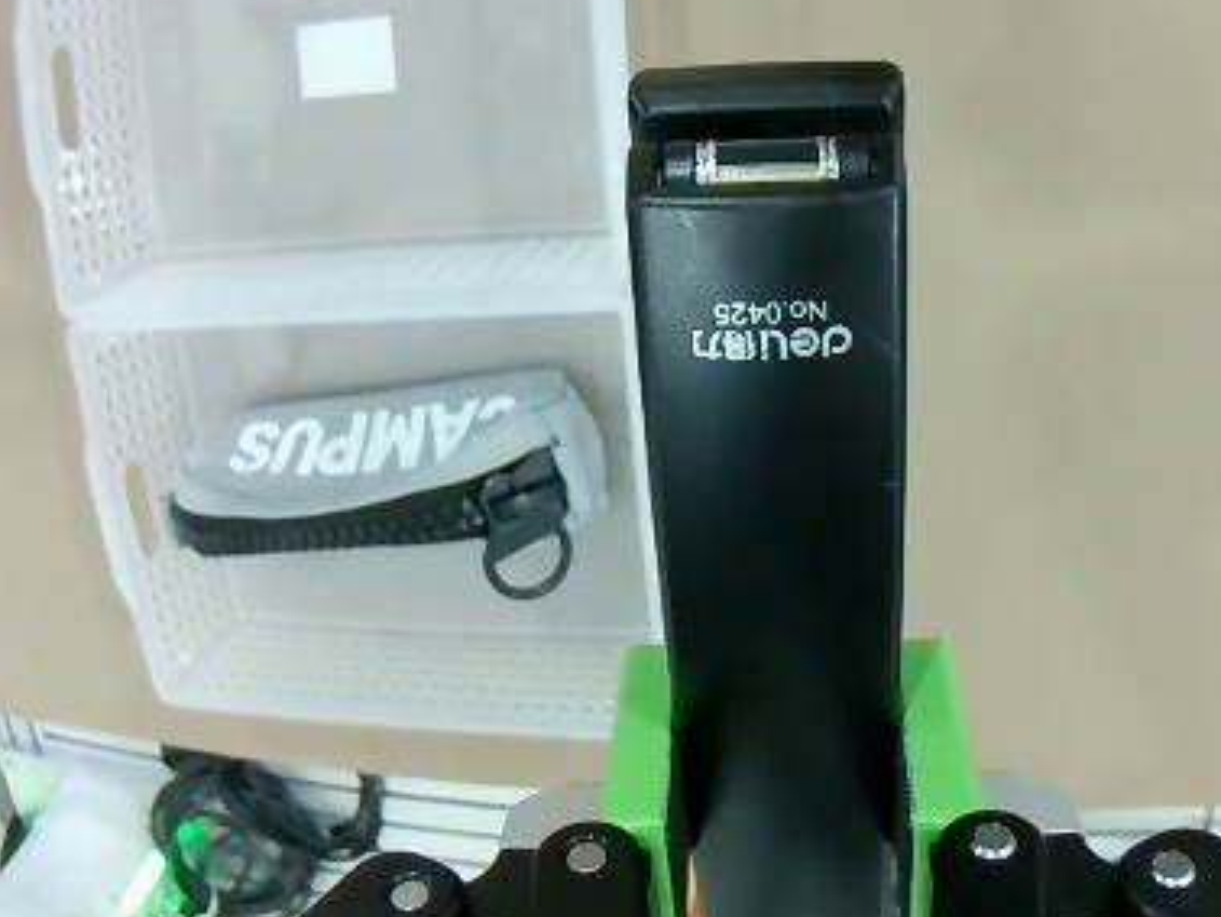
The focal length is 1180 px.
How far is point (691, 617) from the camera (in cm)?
11.8
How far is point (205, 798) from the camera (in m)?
0.810
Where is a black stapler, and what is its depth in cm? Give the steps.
Position in the image: (769, 461)
Opposite edges: (652, 506), (901, 504)
Span in the image = sqrt((901 - 652)^2 + (506 - 504)^2) = 249 px
Physical span ≈ 2.4 cm
Depth = focal length * physical span / span in the image = 1180 * 2.4 / 249 = 11.4 cm
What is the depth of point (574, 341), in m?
0.543
